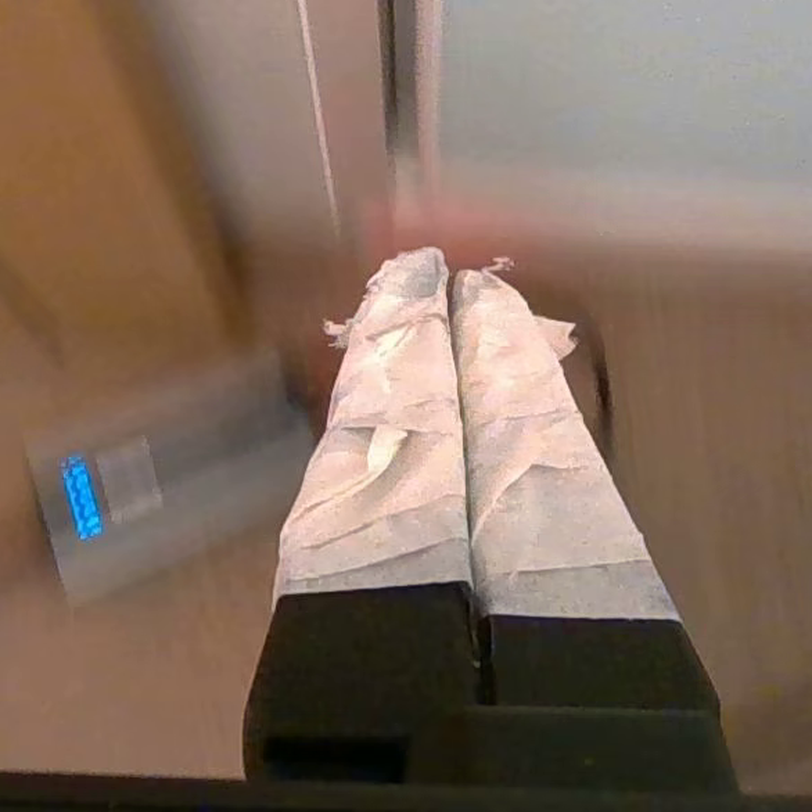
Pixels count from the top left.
I'd like to know the width of the small grey box. Tell me briefly.
I'd say 20.9 centimeters.
Please tell me the depth of the small grey box as seen from the camera. Tell me briefly.
68.1 centimeters, roughly.
